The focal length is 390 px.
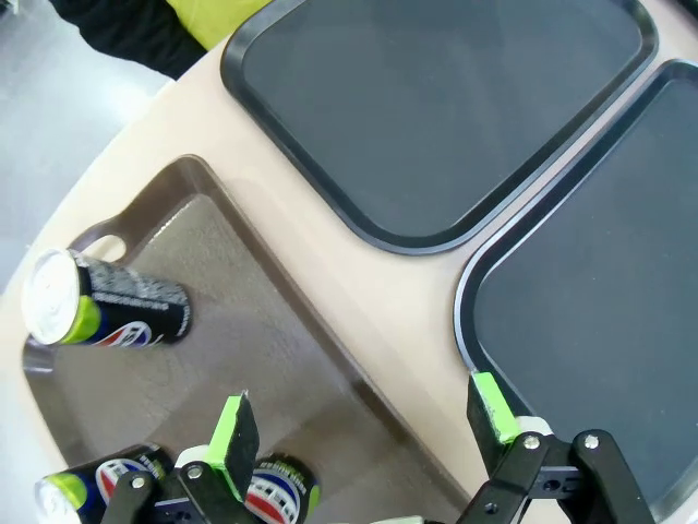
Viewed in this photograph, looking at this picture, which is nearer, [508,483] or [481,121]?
[508,483]

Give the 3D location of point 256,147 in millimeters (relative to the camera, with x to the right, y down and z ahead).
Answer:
(-75, -101, 279)

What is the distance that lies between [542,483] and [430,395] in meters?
0.164

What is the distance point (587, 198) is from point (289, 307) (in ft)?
0.724

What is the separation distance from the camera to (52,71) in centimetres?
111.3

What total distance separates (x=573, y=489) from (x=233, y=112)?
31.8 cm

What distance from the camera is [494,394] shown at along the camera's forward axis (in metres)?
0.115

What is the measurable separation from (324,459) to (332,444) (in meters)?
0.012

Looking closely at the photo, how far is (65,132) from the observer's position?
107.0 centimetres

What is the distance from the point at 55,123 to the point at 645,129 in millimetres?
1666

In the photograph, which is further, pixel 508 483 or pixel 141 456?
pixel 141 456

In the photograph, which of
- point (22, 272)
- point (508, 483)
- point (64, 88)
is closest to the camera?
point (508, 483)

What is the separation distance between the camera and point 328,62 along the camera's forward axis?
0.274m

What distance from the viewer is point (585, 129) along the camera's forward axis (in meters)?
0.241

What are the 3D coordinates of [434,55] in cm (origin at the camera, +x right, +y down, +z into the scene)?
(6.0, -17.2, 26.2)

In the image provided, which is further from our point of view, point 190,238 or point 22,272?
point 22,272

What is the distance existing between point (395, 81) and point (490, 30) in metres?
0.094

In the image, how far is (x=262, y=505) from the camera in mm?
183

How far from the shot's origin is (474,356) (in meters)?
0.240

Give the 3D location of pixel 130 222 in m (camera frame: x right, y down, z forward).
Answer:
(-0.180, -0.047, 0.276)

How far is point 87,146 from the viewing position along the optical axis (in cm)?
104.8

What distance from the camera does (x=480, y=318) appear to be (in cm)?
24.4

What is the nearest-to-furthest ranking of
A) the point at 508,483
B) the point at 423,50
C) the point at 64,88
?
the point at 508,483 → the point at 423,50 → the point at 64,88
